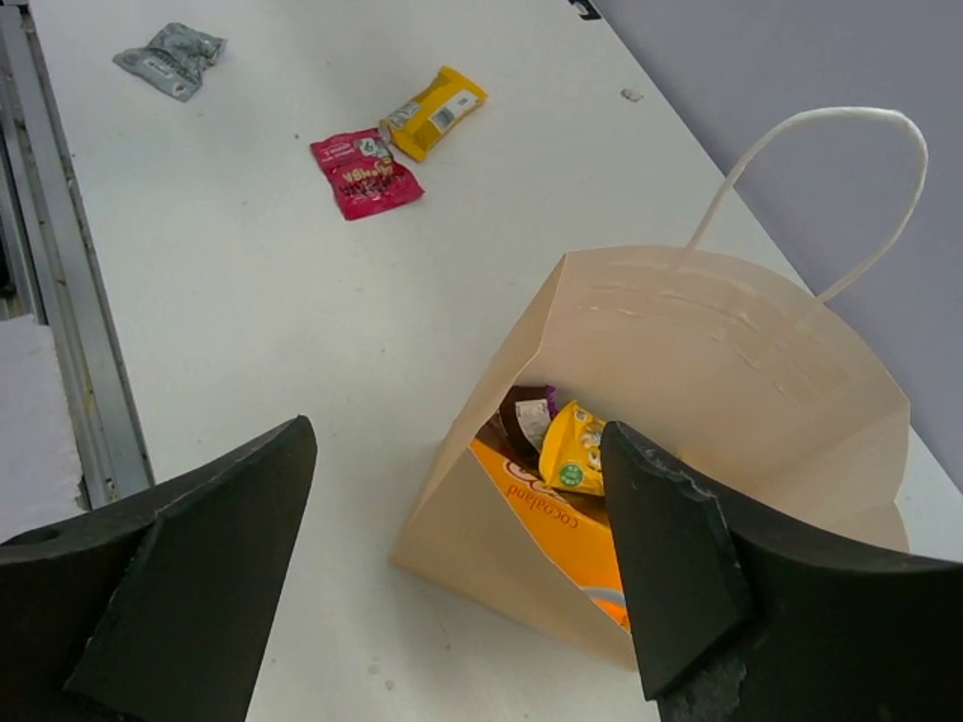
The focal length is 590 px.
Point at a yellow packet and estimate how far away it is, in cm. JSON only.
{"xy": [423, 121], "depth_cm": 64.3}
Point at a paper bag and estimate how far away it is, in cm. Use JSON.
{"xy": [697, 346], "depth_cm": 35.1}
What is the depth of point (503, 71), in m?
0.74
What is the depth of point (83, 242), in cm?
51.6
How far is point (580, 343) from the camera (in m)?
0.36
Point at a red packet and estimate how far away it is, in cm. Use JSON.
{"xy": [369, 184], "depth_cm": 60.0}
